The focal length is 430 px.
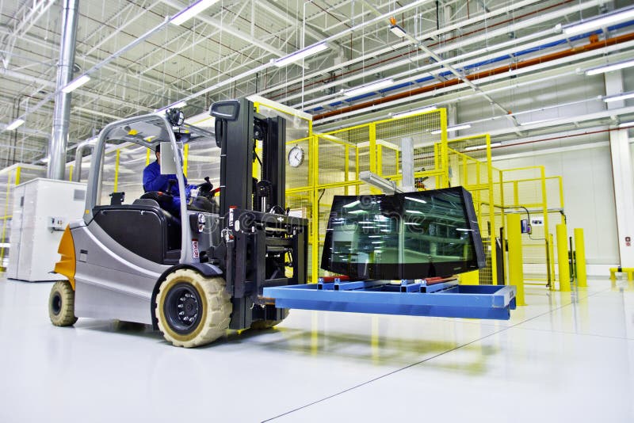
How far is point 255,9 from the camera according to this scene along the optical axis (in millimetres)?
14156

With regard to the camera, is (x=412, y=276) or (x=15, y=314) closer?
(x=412, y=276)

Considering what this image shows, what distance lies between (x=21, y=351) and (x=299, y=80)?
46.3 ft

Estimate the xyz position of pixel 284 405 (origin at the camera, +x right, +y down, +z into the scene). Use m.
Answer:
(-0.18, 1.09, 2.41)

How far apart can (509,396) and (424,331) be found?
7.92ft

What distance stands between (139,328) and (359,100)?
1577cm

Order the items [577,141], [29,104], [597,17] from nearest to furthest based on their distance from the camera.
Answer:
[597,17]
[577,141]
[29,104]

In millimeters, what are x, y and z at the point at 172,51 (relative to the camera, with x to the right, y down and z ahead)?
(-5658, -6247, 16875)

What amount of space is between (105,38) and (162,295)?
14004mm

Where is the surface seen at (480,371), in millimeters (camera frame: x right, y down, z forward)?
(1220, 1190, 3215)

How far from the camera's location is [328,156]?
34.0ft

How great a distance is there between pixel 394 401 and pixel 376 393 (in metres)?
0.17

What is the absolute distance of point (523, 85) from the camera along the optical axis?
15.0m

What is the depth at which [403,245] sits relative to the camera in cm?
383

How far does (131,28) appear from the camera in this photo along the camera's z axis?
51.1 feet

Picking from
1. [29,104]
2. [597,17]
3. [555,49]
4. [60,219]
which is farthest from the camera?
[29,104]

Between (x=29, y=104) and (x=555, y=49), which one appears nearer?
(x=555, y=49)

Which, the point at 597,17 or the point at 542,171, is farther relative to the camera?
the point at 542,171

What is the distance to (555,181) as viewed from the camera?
56.7 feet

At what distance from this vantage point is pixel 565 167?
17.3m

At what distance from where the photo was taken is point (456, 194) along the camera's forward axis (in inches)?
147

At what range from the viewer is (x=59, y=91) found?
11883 millimetres

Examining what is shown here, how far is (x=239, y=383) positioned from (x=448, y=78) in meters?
15.1
